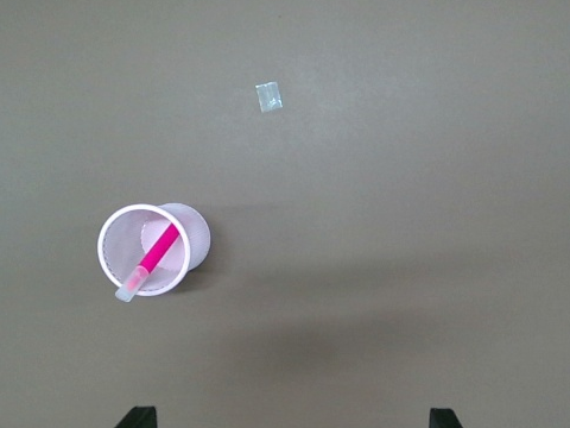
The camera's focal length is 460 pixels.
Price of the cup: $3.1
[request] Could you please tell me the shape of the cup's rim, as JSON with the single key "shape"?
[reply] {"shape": "round"}
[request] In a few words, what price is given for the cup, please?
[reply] $3.1
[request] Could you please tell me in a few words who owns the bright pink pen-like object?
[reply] Can't tell from the photo.
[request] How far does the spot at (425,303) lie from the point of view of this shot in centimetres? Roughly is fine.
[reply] 54 cm.
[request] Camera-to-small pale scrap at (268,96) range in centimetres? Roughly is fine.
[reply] 53 cm.
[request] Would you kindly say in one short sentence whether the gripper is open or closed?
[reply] The gripper is open.
